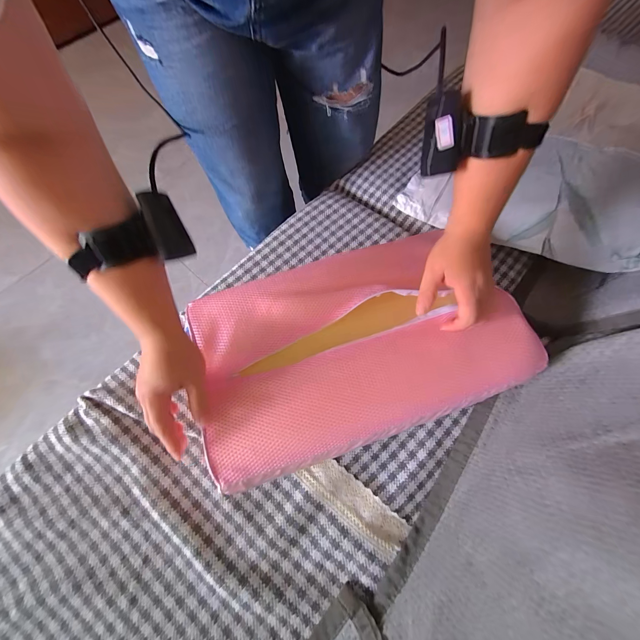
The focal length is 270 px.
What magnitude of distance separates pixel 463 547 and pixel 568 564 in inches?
4.23

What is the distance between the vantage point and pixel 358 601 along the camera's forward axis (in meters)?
0.349

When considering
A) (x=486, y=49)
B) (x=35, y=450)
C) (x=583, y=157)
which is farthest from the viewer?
(x=583, y=157)

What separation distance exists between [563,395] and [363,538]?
333 mm

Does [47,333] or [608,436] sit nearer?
[608,436]

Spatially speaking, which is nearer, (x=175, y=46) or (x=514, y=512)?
(x=514, y=512)

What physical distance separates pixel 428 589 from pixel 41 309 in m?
1.435

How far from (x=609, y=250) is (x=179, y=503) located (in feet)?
2.443

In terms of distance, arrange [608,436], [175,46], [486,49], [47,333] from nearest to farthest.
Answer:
1. [486,49]
2. [608,436]
3. [175,46]
4. [47,333]

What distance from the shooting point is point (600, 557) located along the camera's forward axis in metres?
0.220

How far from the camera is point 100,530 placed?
0.387 meters

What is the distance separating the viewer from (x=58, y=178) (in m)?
0.224

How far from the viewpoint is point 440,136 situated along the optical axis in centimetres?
26.8

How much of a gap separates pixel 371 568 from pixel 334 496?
94mm

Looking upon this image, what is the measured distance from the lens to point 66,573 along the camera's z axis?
0.370 m

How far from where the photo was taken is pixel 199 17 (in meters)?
0.326

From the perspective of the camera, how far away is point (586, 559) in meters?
0.226

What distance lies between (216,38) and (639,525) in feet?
2.151

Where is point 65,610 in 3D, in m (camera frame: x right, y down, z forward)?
(-0.332, 0.379, 0.356)

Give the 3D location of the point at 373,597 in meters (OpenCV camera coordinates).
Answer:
(0.070, 0.362, 0.355)

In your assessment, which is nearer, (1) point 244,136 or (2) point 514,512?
(2) point 514,512

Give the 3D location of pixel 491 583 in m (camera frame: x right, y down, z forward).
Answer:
(0.170, 0.262, 0.271)

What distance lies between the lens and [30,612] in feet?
1.162
